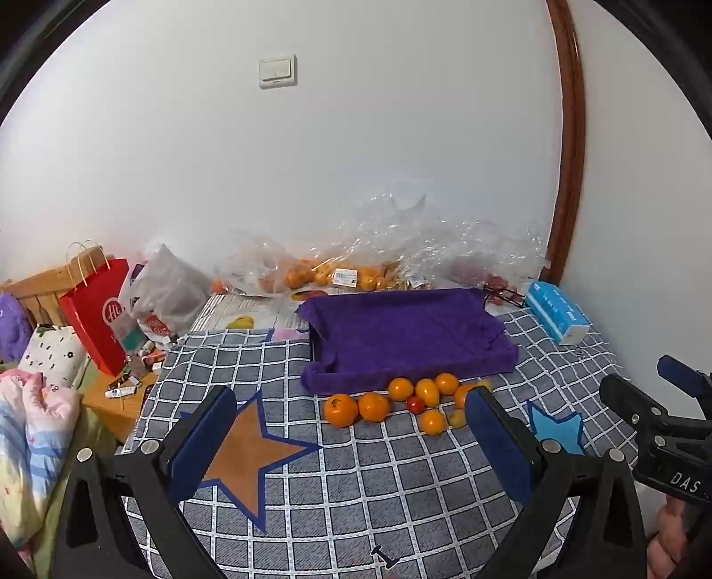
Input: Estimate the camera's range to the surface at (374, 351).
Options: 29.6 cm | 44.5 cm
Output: 44.5 cm
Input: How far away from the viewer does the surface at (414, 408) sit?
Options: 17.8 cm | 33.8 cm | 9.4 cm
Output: 33.8 cm
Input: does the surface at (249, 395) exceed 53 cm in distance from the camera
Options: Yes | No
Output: No
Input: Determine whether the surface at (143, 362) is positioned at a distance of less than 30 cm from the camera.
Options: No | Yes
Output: No
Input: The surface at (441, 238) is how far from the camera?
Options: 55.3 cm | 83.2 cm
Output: 55.3 cm
